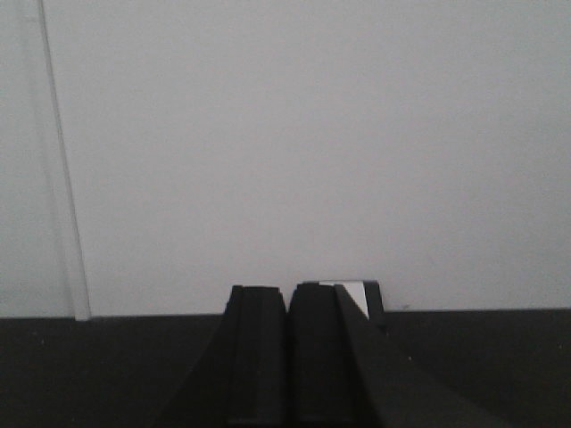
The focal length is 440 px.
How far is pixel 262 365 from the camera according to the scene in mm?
83

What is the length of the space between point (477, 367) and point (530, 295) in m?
0.247

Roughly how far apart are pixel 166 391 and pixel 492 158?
673mm

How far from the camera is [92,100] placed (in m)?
0.774

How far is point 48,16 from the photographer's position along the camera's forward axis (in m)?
0.738

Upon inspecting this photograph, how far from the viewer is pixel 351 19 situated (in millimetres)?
737

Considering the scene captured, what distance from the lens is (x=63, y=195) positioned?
32.17 inches

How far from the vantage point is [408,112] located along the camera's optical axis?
0.776 metres

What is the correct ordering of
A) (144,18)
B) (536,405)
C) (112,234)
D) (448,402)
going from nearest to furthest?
(448,402), (536,405), (144,18), (112,234)

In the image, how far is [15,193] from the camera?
0.818 m

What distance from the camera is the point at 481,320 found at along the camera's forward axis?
83.2 centimetres

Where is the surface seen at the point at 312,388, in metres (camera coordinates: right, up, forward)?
(0.005, -0.034, 0.079)

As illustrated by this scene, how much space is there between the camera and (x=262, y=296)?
0.352ft

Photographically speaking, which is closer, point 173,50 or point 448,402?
point 448,402

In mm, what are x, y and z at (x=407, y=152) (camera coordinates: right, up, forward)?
(219, 85, 794)

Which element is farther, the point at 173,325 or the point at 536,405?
the point at 173,325

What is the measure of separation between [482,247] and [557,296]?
18.8 cm

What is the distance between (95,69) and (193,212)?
0.974ft

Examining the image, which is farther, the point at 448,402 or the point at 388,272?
the point at 388,272

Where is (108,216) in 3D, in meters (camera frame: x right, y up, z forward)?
(-0.331, -0.032, 0.831)

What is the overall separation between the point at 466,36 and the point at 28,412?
89.4cm

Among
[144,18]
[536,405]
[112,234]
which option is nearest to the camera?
[536,405]

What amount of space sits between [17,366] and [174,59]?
0.580 m
